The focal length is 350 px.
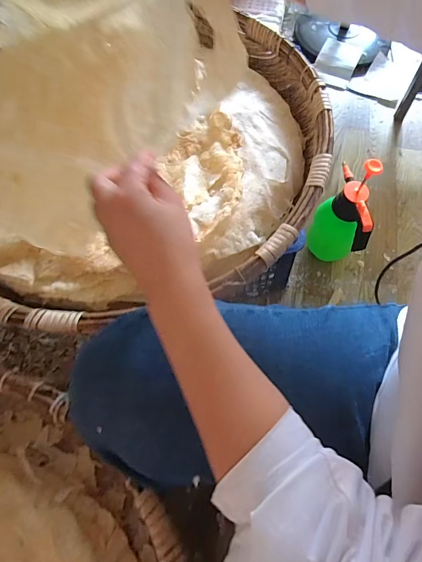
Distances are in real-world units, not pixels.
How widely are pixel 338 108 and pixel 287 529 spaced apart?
3.925 feet

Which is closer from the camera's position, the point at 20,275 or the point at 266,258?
the point at 266,258

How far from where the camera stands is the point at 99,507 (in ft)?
1.69

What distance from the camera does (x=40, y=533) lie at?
1.569 ft

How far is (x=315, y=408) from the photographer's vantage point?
358mm

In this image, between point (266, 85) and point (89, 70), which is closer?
point (89, 70)

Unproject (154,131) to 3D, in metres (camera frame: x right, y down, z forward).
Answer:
(-0.060, -0.164, 0.360)

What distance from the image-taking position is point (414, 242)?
3.052 ft

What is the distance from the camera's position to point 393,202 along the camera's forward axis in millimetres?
943

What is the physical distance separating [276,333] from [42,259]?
1.133 feet

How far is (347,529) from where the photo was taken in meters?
0.22

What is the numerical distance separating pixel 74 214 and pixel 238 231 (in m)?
0.23

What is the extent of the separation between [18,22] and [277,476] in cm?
67.7

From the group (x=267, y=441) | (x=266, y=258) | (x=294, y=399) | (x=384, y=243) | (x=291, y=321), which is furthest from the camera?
(x=384, y=243)

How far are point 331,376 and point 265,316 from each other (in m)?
0.10

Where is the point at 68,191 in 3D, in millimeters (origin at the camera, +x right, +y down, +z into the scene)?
(-161, -108, 410)

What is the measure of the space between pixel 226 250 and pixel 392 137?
89.6 cm

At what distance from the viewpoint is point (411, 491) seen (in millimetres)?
261

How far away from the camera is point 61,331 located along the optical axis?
0.47 m

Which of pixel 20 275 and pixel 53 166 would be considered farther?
pixel 20 275

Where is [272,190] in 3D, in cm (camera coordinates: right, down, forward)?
(10.3, -15.1, 54.2)

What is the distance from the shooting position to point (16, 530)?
0.48m

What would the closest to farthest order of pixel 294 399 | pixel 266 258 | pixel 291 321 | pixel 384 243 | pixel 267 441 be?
pixel 267 441
pixel 294 399
pixel 291 321
pixel 266 258
pixel 384 243
